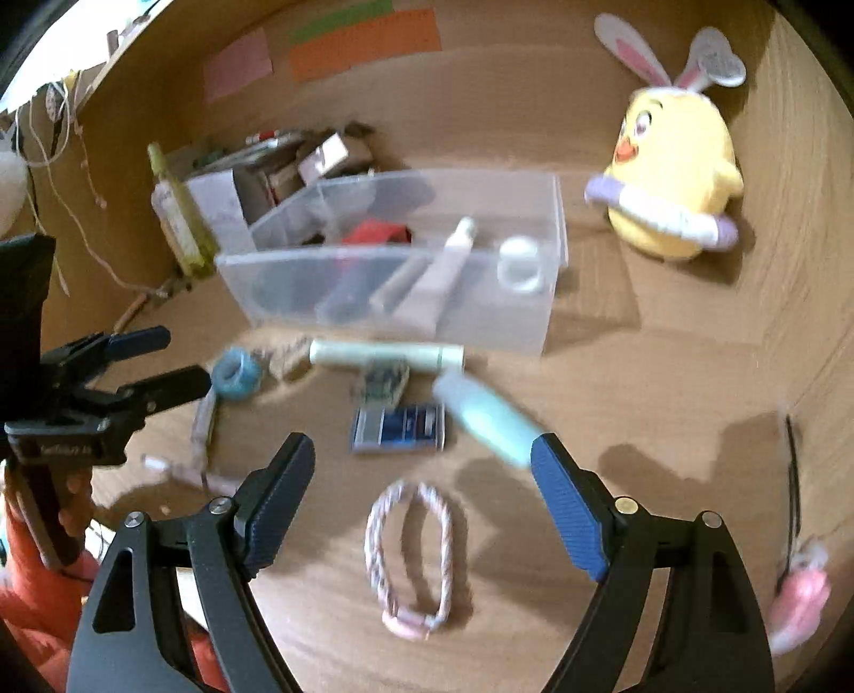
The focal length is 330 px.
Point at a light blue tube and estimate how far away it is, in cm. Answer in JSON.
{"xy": [487, 417], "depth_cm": 16.5}
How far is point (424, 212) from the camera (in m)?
0.315
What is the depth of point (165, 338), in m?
0.199
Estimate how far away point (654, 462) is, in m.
0.139
